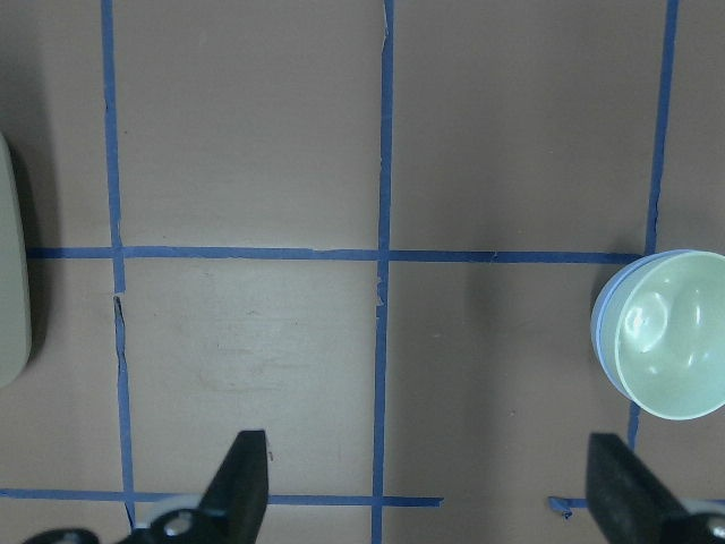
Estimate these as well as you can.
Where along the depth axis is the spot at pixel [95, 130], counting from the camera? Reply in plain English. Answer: That's 462 mm.
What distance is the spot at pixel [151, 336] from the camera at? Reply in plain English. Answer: Close to 488 mm.
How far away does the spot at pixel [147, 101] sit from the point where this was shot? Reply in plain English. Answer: Close to 458 mm.
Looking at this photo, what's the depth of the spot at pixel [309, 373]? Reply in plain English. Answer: Its depth is about 491 mm.
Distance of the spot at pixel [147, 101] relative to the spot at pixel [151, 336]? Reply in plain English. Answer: Best guess: 211 mm.
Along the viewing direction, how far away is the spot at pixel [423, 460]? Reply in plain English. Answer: Estimated at 503 mm.
